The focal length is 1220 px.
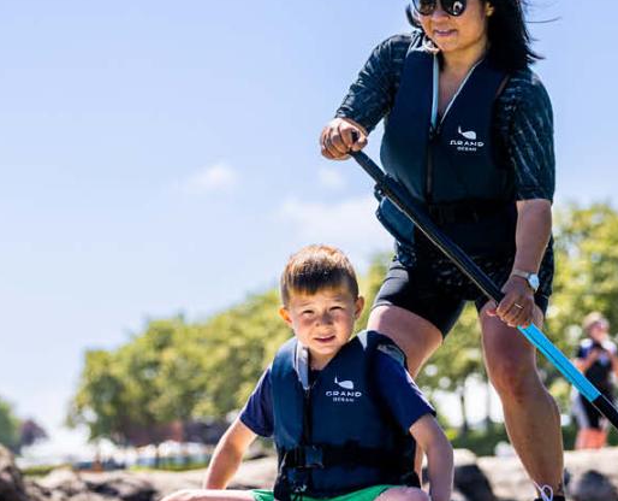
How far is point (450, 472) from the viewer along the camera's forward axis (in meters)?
4.33

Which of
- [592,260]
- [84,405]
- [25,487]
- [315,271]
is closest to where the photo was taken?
[315,271]

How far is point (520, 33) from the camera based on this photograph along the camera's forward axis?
5.19 m

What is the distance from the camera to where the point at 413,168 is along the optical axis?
5.22 metres

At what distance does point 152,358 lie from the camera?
7190 centimetres

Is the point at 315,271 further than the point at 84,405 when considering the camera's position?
No

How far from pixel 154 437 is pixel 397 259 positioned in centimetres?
7384

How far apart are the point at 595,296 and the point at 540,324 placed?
37.2m

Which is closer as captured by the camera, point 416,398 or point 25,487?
point 416,398

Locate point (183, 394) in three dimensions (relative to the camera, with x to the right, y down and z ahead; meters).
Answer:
(-6.83, 7.82, 66.48)

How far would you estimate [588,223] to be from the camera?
1789 inches

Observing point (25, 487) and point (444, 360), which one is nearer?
point (25, 487)

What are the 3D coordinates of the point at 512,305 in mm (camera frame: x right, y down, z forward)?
(782, 210, 4658)

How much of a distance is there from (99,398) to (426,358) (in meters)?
70.4

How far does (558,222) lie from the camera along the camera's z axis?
1808 inches

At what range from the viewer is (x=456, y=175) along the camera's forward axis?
513 cm

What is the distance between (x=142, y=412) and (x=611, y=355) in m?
61.4

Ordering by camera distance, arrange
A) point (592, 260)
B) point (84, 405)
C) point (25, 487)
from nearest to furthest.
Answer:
point (25, 487)
point (592, 260)
point (84, 405)

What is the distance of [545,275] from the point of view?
5.20 metres

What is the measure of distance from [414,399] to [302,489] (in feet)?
1.77

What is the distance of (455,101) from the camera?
5.11 m

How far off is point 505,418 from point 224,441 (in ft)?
4.08

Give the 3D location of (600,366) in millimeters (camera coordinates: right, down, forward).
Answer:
(3230, 1285, 13407)
